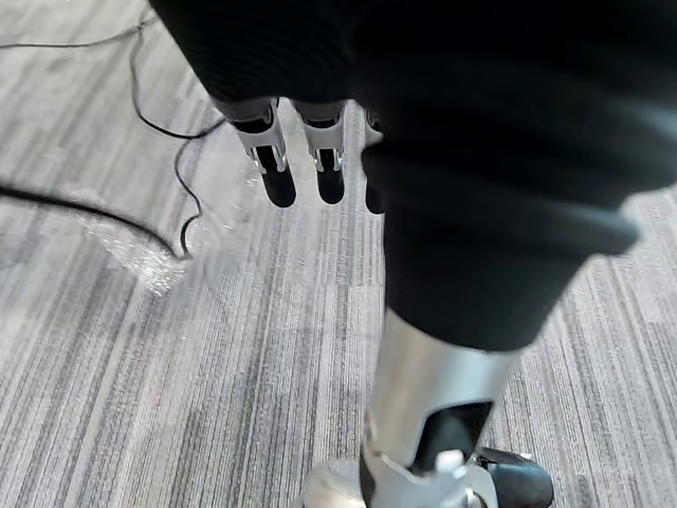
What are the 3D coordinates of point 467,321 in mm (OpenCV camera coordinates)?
(34, 16, 92)

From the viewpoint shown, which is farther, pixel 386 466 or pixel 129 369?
pixel 129 369

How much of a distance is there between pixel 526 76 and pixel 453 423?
10.6 cm

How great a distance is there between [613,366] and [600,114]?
71.3 centimetres

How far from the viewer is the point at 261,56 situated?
0.291 feet

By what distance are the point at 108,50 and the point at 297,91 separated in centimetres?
127.9

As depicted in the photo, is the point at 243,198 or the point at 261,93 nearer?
the point at 261,93

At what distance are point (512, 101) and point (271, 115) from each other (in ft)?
0.282

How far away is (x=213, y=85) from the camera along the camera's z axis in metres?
0.104

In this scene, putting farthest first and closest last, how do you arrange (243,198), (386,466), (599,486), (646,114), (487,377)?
(243,198)
(599,486)
(386,466)
(487,377)
(646,114)

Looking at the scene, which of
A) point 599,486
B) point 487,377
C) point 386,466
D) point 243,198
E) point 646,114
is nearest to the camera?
point 646,114

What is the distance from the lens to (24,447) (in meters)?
0.530

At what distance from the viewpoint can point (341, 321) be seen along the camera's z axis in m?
0.621

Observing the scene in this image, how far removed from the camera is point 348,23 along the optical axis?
74 millimetres

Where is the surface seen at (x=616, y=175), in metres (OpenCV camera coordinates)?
(0.062, -0.020, 0.073)

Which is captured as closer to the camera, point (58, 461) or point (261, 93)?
point (261, 93)

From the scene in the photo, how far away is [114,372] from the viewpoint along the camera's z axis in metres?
0.587

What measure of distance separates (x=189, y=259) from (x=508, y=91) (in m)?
0.713

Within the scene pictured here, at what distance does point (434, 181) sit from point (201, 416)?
24.50 inches

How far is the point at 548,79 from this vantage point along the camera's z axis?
2.43 inches

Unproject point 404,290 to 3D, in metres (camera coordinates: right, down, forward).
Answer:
(0.018, 0.008, 0.098)

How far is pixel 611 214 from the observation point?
0.245 feet

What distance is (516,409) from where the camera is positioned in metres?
0.557
